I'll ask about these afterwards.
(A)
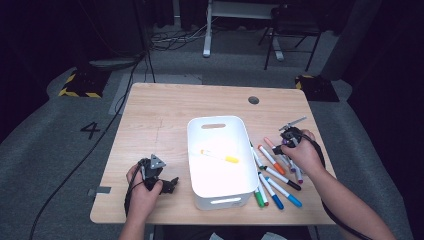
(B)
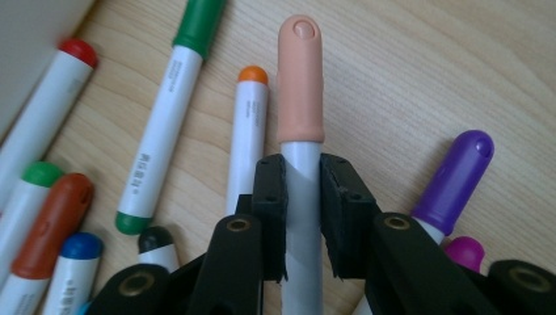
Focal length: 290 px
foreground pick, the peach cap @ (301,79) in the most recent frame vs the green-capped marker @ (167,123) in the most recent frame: the peach cap
